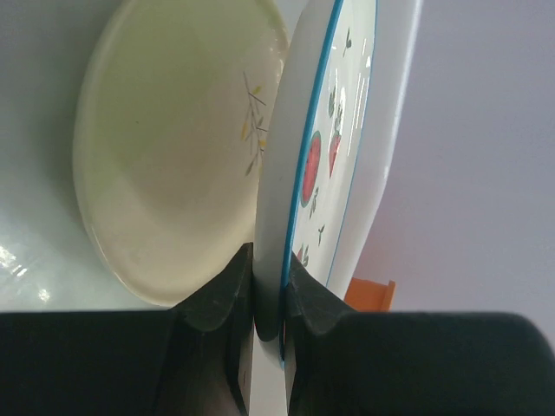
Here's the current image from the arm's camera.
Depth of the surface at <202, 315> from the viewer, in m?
about 0.074 m
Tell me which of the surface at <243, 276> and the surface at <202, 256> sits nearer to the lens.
the surface at <243, 276>
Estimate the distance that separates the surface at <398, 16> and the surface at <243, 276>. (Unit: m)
about 0.261 m
